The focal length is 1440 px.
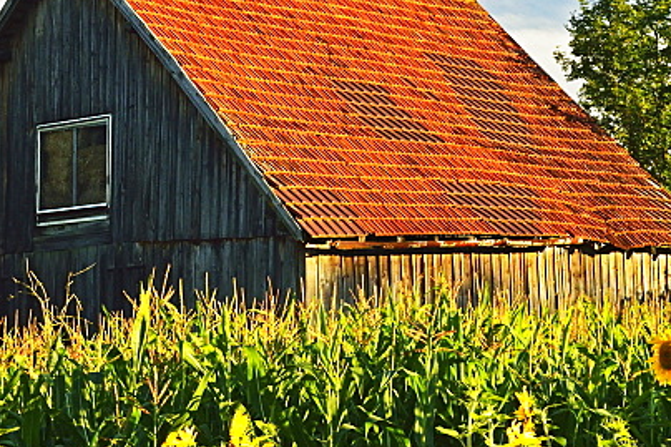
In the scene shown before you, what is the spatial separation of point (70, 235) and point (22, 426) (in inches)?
518

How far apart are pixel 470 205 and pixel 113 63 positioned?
5.42m

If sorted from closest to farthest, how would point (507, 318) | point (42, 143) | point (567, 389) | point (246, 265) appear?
point (567, 389)
point (507, 318)
point (246, 265)
point (42, 143)

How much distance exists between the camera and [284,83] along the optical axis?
20.4m

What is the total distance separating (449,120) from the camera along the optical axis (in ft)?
72.1

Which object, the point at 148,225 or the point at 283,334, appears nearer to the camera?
the point at 283,334

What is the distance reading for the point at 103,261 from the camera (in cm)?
2050

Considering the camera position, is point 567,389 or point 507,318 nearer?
point 567,389

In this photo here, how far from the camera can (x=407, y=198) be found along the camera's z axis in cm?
1900

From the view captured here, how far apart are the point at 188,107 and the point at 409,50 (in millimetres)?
5442

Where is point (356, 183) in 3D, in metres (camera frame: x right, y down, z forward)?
(0.28, -0.52, 18.89)

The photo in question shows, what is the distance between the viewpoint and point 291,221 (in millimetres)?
17434

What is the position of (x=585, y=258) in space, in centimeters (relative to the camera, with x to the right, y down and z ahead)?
(368, 52, 2102)

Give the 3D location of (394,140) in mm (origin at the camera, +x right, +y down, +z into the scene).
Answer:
(837, -1180, 20424)

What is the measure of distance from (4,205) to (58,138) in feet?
4.78

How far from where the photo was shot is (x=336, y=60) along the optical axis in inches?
865

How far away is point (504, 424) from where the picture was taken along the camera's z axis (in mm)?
6538

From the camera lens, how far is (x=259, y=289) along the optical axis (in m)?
18.2

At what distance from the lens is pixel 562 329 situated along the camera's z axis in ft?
27.2

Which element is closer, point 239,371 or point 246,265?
point 239,371

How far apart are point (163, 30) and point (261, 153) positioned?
2.76m

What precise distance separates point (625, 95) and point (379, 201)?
1377cm

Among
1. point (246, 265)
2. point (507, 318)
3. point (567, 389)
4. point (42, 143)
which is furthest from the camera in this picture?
point (42, 143)
